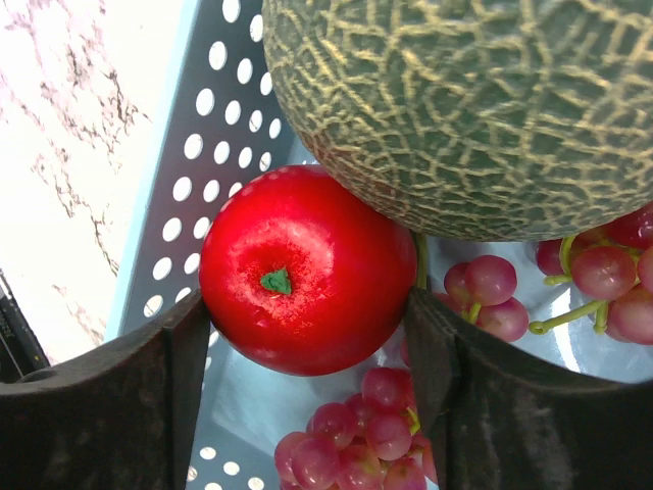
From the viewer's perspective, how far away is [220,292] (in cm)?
11.9

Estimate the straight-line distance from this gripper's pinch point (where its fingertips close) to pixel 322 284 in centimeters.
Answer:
3.9

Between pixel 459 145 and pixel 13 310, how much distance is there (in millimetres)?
324

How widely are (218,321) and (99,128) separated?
6.97 inches

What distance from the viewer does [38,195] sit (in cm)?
25.8

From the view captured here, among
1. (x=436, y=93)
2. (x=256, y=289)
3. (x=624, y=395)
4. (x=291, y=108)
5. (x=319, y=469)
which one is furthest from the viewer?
(x=319, y=469)

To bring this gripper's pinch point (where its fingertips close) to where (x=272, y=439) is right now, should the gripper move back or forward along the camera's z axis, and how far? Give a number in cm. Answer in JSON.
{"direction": "forward", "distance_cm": 6.7}

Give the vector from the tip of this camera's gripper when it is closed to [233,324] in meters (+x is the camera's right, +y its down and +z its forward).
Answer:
(-0.022, 0.005, -0.029)

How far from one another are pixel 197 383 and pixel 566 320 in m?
0.133

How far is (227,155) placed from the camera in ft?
0.501

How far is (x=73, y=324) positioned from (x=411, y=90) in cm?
27.4

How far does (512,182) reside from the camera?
0.238ft

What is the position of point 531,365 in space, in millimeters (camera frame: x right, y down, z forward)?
(39, 23, 76)

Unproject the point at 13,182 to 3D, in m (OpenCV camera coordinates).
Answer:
(-0.209, -0.043, 0.264)

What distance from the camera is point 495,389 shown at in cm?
7.1

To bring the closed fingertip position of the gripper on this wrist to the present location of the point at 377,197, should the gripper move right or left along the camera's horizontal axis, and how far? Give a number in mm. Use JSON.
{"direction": "right", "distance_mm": 18}

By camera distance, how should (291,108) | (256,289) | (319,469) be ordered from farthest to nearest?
(319,469) → (256,289) → (291,108)

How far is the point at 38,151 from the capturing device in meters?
0.254

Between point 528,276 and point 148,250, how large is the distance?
0.147m

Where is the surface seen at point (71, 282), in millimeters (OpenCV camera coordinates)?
(-165, 23, 256)

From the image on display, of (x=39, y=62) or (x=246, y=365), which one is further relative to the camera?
(x=39, y=62)

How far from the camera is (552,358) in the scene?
0.548 feet

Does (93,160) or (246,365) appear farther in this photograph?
(93,160)

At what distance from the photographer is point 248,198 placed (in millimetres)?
119

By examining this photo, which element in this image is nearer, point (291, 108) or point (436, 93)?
point (436, 93)

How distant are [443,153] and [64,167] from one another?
25.7 centimetres

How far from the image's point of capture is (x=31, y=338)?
27.4 cm
